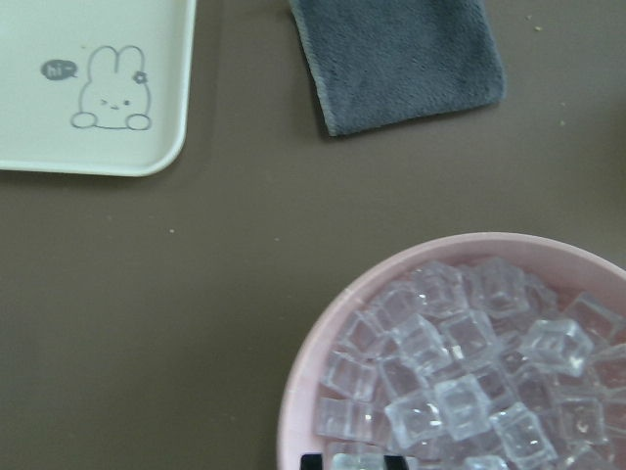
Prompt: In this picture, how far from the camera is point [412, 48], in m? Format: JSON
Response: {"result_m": 0.309}

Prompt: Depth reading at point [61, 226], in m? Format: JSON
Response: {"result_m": 0.325}

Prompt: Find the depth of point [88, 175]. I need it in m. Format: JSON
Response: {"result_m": 0.328}

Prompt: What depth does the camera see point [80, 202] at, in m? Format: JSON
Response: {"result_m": 0.326}

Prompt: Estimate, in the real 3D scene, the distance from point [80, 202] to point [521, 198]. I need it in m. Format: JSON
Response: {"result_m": 0.309}

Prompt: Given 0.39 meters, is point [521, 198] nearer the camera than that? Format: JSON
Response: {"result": true}

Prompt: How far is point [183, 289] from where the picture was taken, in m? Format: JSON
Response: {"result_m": 0.315}

